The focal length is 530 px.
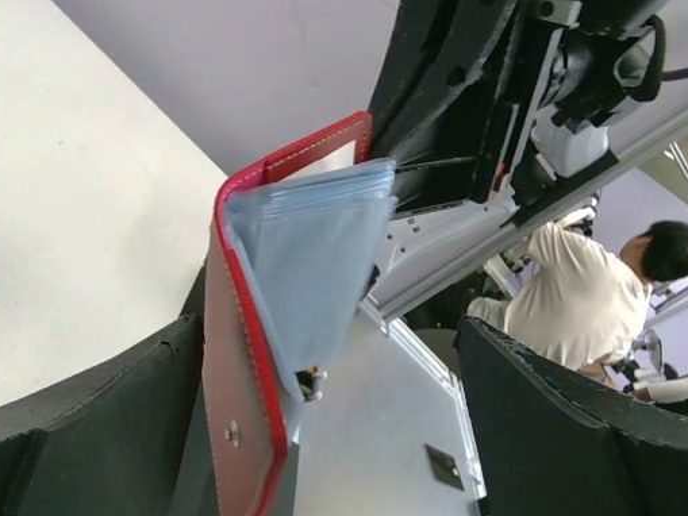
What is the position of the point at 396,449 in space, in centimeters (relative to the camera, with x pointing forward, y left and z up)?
(68.4, -6.8, -24.8)

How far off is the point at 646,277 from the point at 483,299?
566 mm

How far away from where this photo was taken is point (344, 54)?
717mm

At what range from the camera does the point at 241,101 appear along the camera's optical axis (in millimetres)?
745

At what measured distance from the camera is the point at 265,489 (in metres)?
0.124

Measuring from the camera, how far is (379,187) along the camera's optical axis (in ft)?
0.620

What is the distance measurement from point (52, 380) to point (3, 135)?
8.84 inches

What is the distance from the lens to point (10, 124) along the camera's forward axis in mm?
452

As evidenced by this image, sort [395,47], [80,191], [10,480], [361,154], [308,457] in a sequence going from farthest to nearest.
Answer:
[308,457], [80,191], [395,47], [361,154], [10,480]

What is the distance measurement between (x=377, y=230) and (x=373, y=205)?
0.034 feet

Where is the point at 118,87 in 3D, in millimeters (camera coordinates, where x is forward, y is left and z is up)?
(639, 274, 208)

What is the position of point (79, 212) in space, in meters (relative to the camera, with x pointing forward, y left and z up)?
(0.460, 0.233, 0.040)

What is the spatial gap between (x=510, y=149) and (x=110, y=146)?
0.447m

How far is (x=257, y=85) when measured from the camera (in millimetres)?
735

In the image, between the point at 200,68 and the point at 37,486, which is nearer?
the point at 37,486

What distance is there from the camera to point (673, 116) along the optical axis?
729 mm

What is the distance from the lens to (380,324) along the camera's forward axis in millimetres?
885

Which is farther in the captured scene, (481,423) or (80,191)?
(80,191)

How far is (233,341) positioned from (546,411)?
78 mm

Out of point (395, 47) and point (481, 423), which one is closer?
point (481, 423)

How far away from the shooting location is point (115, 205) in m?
0.505

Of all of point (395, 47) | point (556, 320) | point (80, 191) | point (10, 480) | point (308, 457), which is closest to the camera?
point (10, 480)
